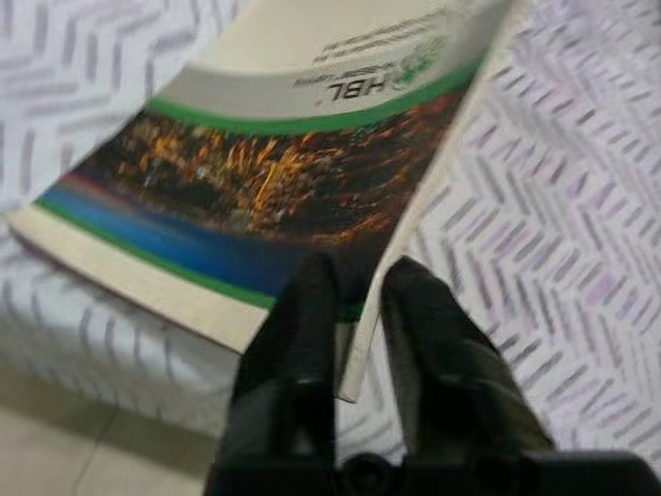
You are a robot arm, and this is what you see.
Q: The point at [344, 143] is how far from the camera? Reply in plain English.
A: Looks like 6.3 inches.
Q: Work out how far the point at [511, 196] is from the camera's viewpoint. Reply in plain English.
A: About 10.9 inches from the camera.
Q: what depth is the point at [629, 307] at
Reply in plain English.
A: Close to 10.7 inches.
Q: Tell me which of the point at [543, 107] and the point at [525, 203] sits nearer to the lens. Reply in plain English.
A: Pretty sure it's the point at [525, 203].
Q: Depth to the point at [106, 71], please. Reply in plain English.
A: It's 8.9 inches away.
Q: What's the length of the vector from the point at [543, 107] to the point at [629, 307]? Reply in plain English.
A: Roughly 6.2 inches in a straight line.
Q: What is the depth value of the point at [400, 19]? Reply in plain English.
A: Its depth is about 7.2 inches.
